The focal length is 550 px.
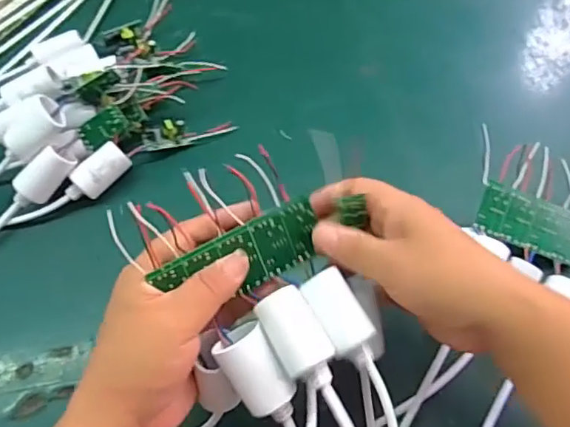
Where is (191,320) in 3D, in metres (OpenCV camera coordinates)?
(-0.048, 0.055, 0.285)

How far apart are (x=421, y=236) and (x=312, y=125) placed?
20.2 cm

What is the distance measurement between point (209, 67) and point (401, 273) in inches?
11.23

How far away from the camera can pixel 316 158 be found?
451 millimetres

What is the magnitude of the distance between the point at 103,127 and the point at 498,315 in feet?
1.094

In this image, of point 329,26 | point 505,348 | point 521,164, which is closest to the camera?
point 505,348

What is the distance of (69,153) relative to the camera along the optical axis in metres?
0.449

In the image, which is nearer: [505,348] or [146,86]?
[505,348]

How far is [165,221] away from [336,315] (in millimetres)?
105

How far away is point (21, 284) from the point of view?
0.431 metres

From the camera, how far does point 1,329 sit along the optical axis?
1.379 feet

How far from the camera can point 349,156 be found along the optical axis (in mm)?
448

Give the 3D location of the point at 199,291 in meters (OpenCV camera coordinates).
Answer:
(-0.044, 0.041, 0.292)

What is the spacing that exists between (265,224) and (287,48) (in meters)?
0.253

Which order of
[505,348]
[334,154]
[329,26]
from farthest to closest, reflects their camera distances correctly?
[329,26] > [334,154] > [505,348]

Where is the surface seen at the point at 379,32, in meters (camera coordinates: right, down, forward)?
(0.090, -0.172, 0.520)

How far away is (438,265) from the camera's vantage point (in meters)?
0.288

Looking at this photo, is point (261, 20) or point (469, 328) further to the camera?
point (261, 20)

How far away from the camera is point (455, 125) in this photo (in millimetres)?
459

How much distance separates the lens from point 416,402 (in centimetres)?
33.9

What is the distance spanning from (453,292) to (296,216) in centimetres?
9.9

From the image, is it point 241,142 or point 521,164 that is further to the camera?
point 241,142

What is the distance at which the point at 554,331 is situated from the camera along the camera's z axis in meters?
0.265
